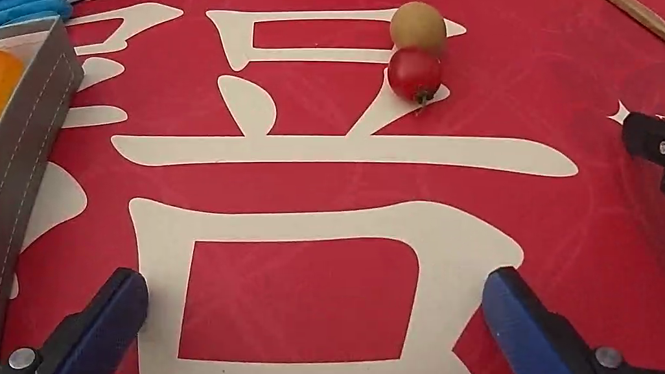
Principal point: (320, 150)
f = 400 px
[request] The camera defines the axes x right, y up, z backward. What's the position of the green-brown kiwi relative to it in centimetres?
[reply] 4.4, 5.5, -15.5
